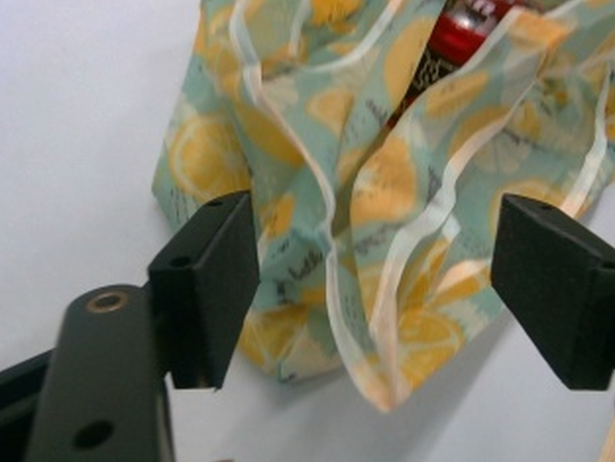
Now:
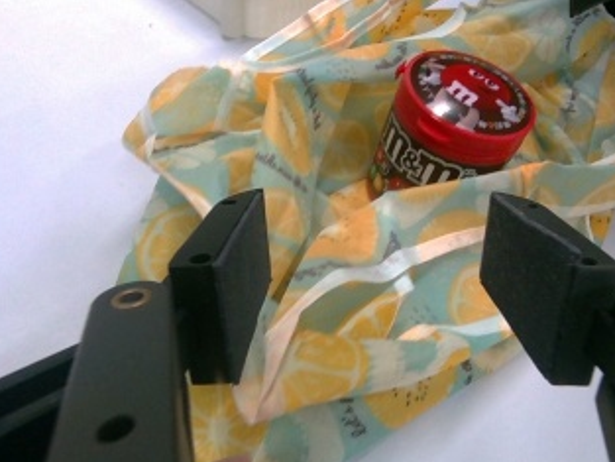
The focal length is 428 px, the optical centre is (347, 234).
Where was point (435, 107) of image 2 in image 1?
[454, 14]
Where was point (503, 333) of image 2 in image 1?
hidden
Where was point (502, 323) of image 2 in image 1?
hidden
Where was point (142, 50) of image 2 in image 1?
out of view
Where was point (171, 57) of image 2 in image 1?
out of view
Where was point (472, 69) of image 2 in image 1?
out of view
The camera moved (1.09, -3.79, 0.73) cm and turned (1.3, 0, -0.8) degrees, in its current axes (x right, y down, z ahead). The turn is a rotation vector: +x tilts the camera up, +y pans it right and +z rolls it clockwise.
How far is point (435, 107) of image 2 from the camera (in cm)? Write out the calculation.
In image 1: (454, 14)
Lens distortion: small
With the camera's turn undone = (454, 14) rotated by (-1.3, 0, 0.8) degrees = (456, 28)
Parallax in y = 28 − 107 = -79 px
Pixels from centre = 28 − 234 = -206 px
Depth = (focal length × move down − pixels from centre × move ahead) ÷ parallax = (428 × (-3.79) − (-206) × 0.73) ÷ (-79) = (-1622.12 − (-150.38)) ÷ (-79) = -1471.74 ÷ (-79) = 18.6 cm
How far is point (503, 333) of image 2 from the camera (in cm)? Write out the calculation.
In image 1: hidden, so can't triangulate
Estimated depth ≈ 16.7 cm
